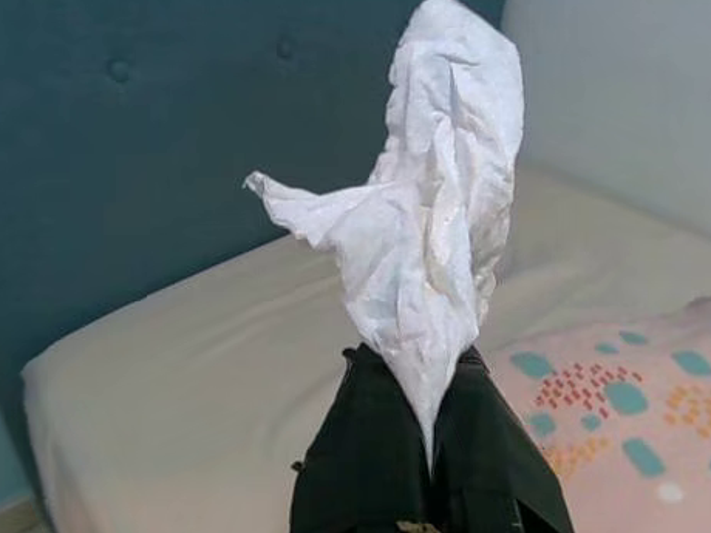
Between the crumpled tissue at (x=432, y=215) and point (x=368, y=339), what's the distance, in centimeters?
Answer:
2.6 centimeters
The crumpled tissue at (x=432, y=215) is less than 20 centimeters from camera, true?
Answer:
yes
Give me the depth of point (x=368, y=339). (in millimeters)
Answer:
90 millimeters
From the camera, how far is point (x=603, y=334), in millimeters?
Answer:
512 millimeters
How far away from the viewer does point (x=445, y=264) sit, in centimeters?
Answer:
9.4 centimeters
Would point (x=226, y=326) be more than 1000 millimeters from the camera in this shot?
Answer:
no
